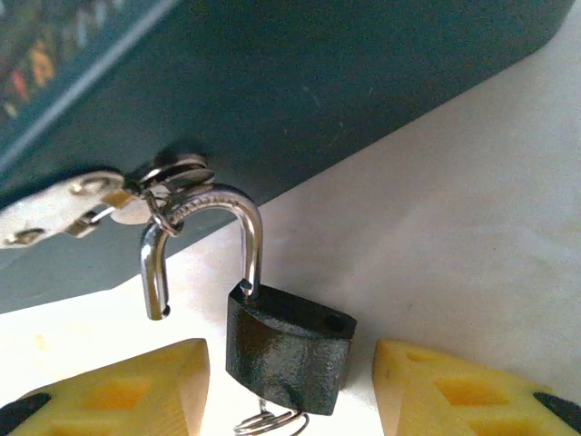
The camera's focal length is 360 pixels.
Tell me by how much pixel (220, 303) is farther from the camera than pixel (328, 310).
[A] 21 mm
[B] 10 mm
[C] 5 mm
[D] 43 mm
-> [A]
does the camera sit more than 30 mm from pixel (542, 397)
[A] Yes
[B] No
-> [A]
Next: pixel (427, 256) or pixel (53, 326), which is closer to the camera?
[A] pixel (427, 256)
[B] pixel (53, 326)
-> [A]
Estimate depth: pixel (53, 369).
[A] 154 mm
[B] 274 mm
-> [A]
